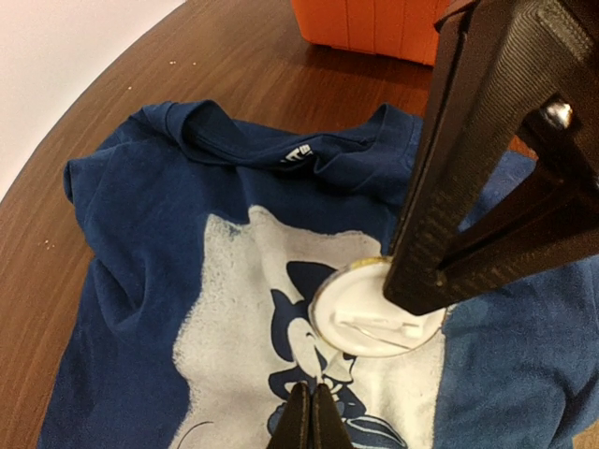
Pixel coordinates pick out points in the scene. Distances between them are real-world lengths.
straight-line distance the spot at pixel (249,125) to the spot at pixel (544,16):
216 millimeters
the spot at pixel (544,16) camera range:
30 millimeters
depth to the spot at pixel (379,320):
94 millimeters
viewer distance to the spot at pixel (343,65):
278 millimeters
depth diff the spot at pixel (265,104) - the spot at pixel (55,279):
63 millimeters
the spot at pixel (249,125) camera depth:
225 millimeters
the spot at pixel (255,94) depth from viewpoint:
266 millimeters
